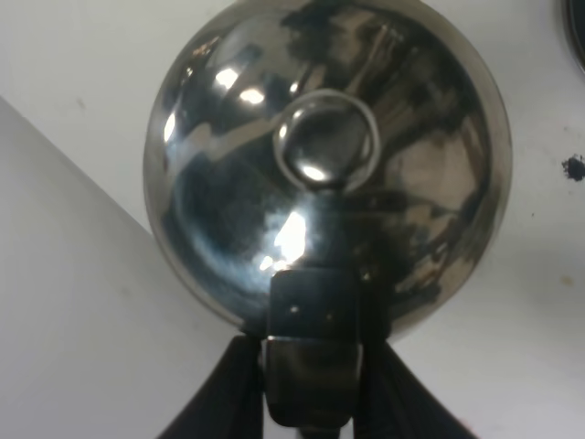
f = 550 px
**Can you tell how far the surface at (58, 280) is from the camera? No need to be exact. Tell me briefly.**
Roughly 42 cm.

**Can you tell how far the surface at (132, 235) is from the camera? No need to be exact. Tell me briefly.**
Roughly 44 cm.

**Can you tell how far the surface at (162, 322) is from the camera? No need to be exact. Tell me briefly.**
Roughly 43 cm.

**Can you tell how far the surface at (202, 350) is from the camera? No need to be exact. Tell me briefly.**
Roughly 44 cm.

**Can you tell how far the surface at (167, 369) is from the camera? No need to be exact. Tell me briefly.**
Roughly 42 cm.

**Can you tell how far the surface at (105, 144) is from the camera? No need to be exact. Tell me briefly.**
Roughly 41 cm.

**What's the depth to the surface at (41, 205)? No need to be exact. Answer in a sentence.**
It's roughly 44 cm from the lens.

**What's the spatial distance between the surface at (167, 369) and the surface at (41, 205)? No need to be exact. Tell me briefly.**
Close to 16 cm.

